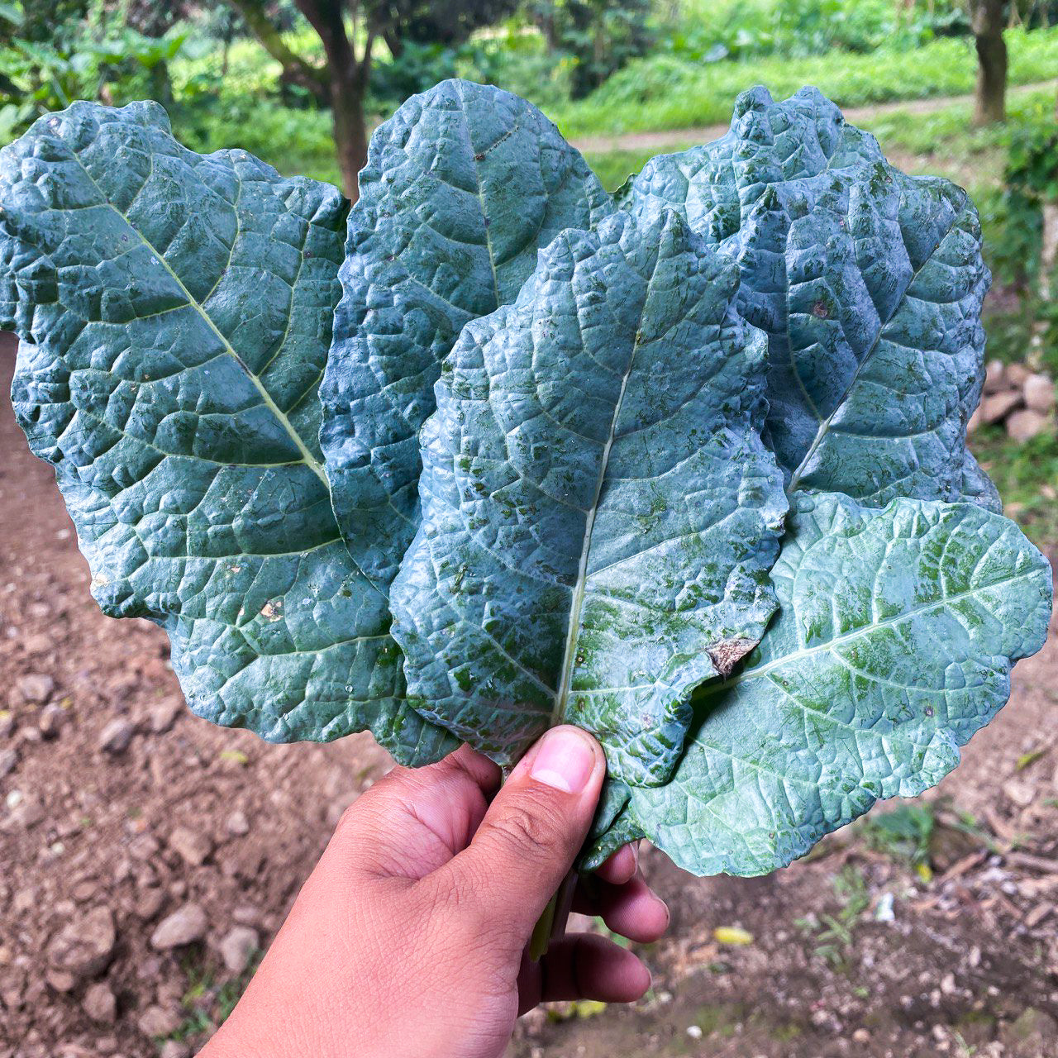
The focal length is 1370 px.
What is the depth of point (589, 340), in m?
0.756
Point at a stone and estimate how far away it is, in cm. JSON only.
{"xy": [85, 944], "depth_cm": 149.3}
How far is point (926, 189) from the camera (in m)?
0.867
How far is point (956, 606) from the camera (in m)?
0.784
